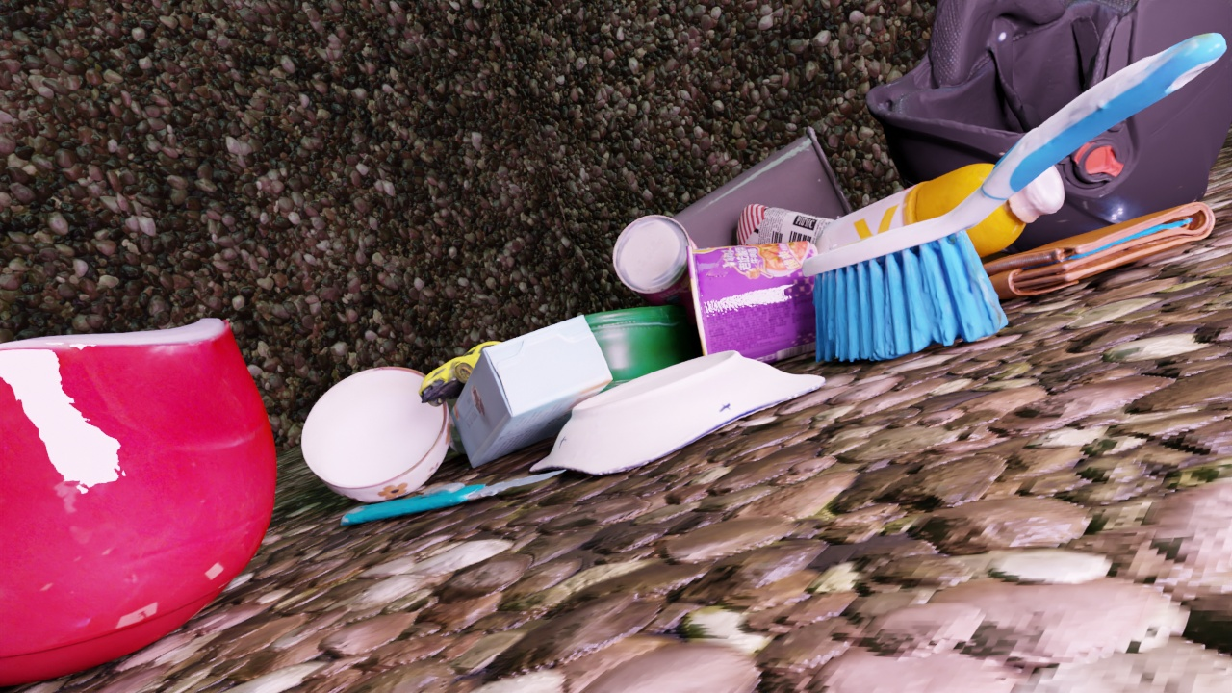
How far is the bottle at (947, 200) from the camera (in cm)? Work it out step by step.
Endpoints: (817, 250), (1062, 183)
Actual size ≈ 18.7 cm
Size in the image = √((1062 − 817)² + (250 − 183)²) = 254 px
Focal length ≈ 880 px
Depth = focal length × actual size / size in the image = 880 × 18.7 / 254 = 64.8 cm
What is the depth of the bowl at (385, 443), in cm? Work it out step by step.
Endpoints: (301, 435), (450, 435)
Actual size ≈ 11.8 cm
Size in the image = 450 − 301 = 149 px
Depth = focal length × actual size / size in the image = 880 × 11.8 / 149 = 69.7 cm
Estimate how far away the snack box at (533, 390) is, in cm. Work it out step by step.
Endpoints: (455, 421), (605, 359)
Actual size ≈ 11.8 cm
Size in the image = √((605 − 455)² + (421 − 359)²) = 162 px
Depth = focal length × actual size / size in the image = 880 × 11.8 / 162 = 64.1 cm
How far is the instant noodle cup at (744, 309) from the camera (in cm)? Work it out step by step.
Endpoints: (692, 301), (812, 301)
Actual size ≈ 9.4 cm
Size in the image = 812 − 692 = 120 px
Depth = focal length × actual size / size in the image = 880 × 9.4 / 120 = 68.9 cm
